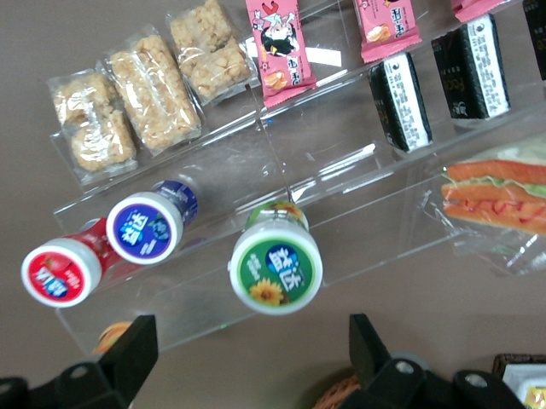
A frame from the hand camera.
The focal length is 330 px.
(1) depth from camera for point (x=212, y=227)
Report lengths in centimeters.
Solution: 41.6 centimeters
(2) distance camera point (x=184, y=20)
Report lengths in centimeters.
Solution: 35.1 centimeters
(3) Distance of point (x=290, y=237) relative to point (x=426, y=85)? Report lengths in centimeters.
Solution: 27.3 centimeters
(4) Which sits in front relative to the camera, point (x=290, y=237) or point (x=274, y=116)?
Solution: point (x=290, y=237)
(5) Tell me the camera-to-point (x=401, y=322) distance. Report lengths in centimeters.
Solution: 45.7 centimeters
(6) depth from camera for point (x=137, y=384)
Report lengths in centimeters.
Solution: 12.1 centimeters
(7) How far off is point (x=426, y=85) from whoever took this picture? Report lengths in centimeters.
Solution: 35.5 centimeters
